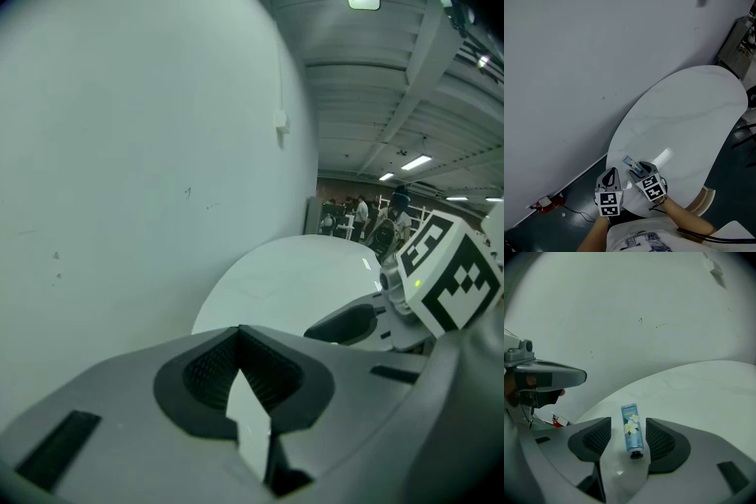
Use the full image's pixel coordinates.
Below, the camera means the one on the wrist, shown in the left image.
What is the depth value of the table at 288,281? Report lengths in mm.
about 391 millimetres
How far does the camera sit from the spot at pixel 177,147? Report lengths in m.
about 0.226 metres
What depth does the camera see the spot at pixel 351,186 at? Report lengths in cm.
about 469.6 centimetres
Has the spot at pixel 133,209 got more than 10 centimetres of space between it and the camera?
yes
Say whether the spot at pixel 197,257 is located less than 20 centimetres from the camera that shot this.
no
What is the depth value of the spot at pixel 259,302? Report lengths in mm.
about 300 millimetres
